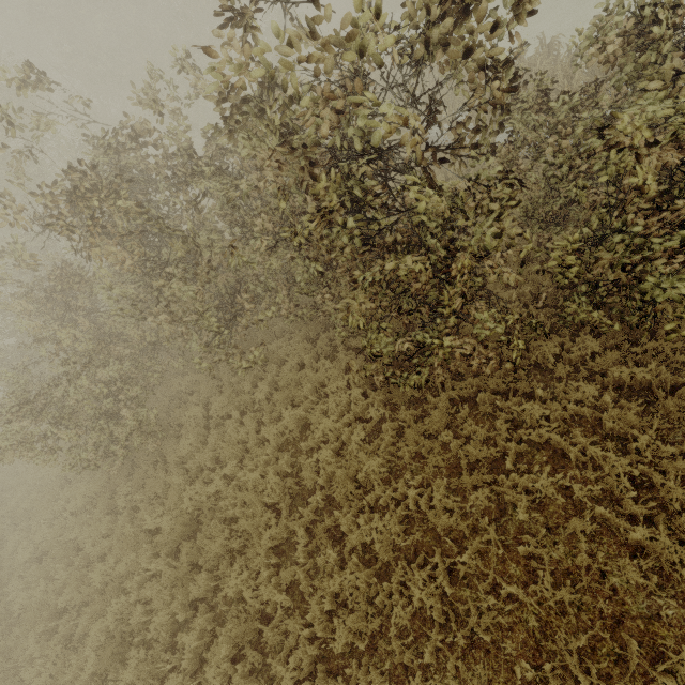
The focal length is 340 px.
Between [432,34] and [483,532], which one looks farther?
[483,532]

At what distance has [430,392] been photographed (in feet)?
24.9

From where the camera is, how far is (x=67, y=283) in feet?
27.8

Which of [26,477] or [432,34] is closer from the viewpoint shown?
[432,34]

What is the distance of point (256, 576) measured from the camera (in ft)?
22.1

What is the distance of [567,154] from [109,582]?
1276 centimetres

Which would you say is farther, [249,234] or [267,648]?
[249,234]

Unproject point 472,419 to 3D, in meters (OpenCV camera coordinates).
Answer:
(2.59, 1.52, 6.82)

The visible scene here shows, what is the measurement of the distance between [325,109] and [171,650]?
9697 mm

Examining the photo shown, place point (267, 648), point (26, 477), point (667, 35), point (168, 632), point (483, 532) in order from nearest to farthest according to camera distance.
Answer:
1. point (667, 35)
2. point (483, 532)
3. point (267, 648)
4. point (168, 632)
5. point (26, 477)

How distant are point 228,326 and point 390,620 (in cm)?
752

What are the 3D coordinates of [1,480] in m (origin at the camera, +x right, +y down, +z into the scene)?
(-12.99, 5.24, 13.05)

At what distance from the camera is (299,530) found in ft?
22.2

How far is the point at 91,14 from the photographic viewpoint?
66.3 ft

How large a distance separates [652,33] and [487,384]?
5304mm

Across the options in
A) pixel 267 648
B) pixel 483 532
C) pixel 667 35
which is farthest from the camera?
pixel 267 648

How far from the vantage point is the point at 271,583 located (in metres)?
6.41

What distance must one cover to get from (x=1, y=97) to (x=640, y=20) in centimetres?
2191

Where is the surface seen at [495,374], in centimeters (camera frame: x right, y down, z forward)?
(303, 63, 680)

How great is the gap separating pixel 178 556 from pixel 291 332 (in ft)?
21.4

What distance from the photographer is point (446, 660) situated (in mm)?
4961

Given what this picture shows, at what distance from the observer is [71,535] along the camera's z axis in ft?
32.4

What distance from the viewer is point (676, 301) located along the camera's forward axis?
3.37 meters
